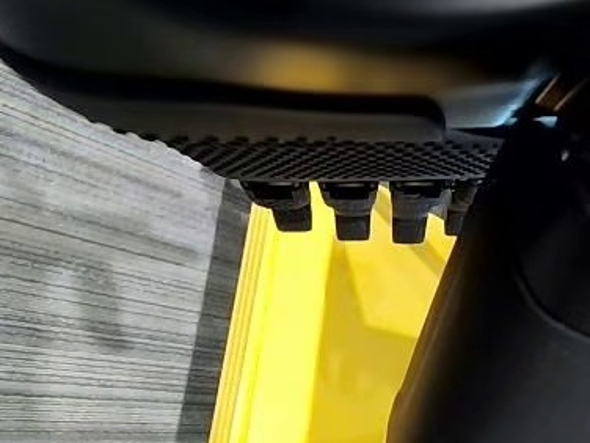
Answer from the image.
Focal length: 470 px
**Question:** Who's closer to the camera, the spot at (528, 409) or the spot at (286, 153)?
**Answer:** Pretty sure it's the spot at (528, 409).

**Question:** how far away is the spot at (278, 104) from the camera in this shot
Give it in cm.
**Answer:** Roughly 7 centimetres from the viewpoint.

**Question:** For this image, determine the depth of the spot at (345, 128). Give it in cm.
**Answer:** 7 centimetres, roughly.

